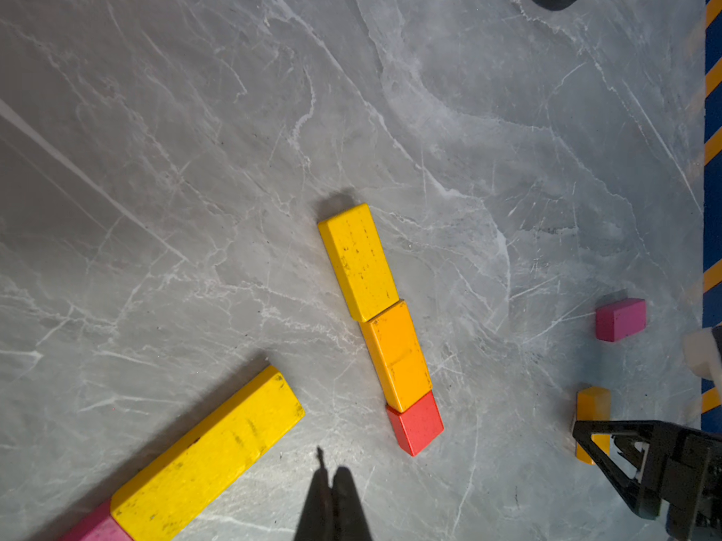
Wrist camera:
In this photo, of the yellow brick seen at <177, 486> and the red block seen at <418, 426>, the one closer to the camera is the yellow brick.
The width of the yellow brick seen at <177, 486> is 3.2 cm.
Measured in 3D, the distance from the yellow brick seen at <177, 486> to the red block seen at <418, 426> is 14.2 cm.
